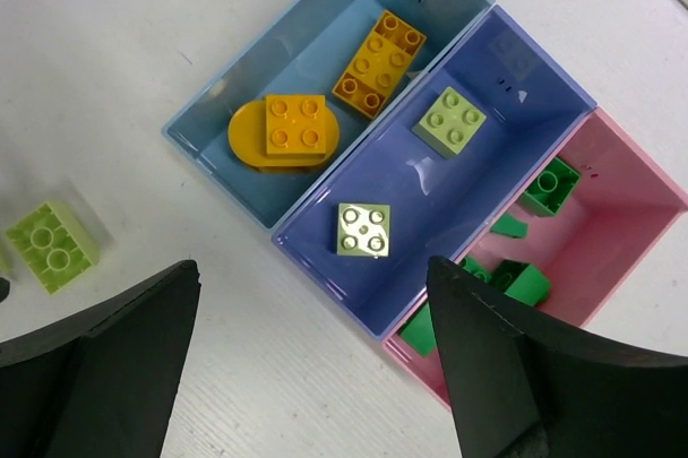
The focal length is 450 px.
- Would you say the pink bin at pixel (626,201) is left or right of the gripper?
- right
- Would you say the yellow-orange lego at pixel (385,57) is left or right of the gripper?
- right
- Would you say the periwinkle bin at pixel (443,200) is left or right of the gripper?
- right
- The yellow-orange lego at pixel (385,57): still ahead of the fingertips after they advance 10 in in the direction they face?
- no
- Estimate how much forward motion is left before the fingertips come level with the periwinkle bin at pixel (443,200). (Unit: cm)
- approximately 11.2 cm
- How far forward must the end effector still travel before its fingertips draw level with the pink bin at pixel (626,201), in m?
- approximately 0.091 m
